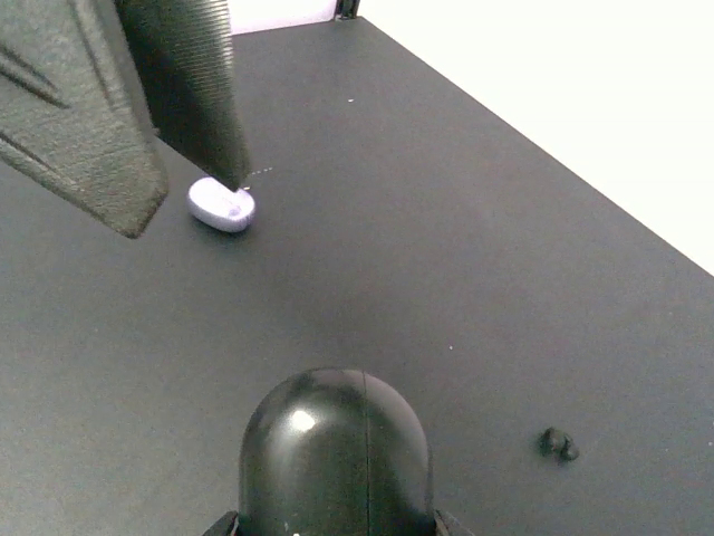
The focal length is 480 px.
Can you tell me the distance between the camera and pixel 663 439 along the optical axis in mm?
407

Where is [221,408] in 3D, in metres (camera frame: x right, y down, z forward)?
(-0.094, 0.097, 0.327)

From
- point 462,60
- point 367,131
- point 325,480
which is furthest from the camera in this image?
point 462,60

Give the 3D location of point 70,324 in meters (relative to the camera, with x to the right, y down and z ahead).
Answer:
(-0.208, 0.041, 0.337)

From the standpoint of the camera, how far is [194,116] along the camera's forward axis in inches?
5.44

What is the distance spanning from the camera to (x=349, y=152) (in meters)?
0.549

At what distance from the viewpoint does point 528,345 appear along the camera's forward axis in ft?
1.421

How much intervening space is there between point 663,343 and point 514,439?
21.1cm

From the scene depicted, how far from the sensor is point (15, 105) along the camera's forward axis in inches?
2.70

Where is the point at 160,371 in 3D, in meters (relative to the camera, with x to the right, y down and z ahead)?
(-0.140, 0.073, 0.333)

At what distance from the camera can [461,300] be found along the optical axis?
447mm

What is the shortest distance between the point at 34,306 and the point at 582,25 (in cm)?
64.8

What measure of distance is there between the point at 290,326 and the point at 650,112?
48.9cm

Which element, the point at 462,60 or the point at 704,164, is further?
the point at 462,60

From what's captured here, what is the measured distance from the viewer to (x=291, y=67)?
642 millimetres

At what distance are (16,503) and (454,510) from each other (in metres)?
0.269

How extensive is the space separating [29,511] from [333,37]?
2.276 ft

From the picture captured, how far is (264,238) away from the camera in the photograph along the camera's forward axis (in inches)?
17.19

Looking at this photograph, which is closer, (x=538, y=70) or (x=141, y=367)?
(x=141, y=367)

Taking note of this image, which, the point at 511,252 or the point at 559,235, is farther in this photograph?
the point at 559,235

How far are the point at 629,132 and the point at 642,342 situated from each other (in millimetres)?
272

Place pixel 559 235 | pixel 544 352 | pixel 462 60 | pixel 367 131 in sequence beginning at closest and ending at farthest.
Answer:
pixel 544 352, pixel 559 235, pixel 367 131, pixel 462 60

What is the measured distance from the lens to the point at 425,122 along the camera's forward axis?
2.075 ft
